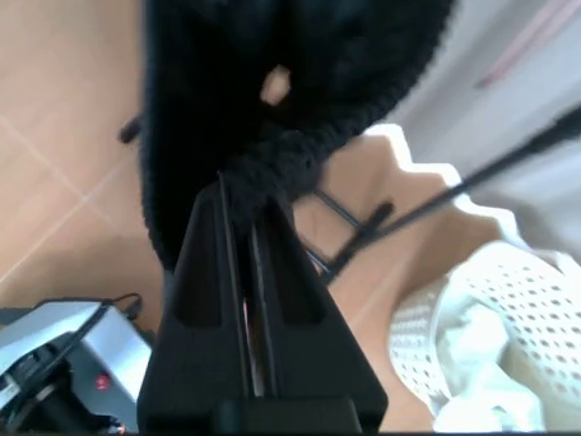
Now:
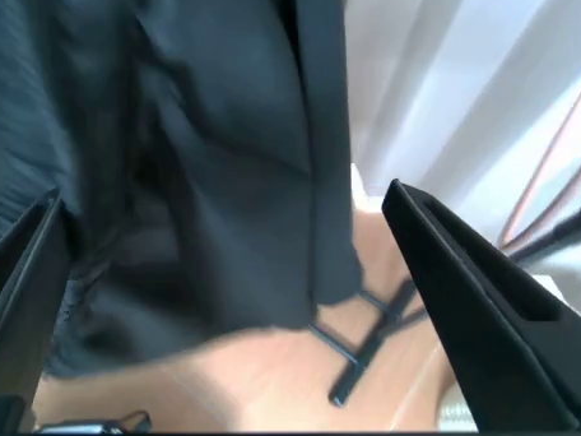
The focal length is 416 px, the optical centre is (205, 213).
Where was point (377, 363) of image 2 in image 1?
[347, 273]
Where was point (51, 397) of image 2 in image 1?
[48, 280]
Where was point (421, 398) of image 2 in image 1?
[380, 305]
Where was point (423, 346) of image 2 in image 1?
[389, 262]
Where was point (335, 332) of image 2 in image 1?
[313, 244]
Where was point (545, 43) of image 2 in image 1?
out of view
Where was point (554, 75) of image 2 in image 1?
[558, 12]
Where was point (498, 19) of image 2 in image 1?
out of view
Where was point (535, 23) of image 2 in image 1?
out of view
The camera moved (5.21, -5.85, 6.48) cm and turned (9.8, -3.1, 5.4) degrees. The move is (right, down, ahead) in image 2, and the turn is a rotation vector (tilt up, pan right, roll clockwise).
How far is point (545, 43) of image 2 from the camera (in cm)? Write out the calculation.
In image 1: out of view, so can't triangulate
Depth ≈ 66.4 cm
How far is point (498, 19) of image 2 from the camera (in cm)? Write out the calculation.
In image 1: out of view, so can't triangulate
Depth ≈ 68.0 cm
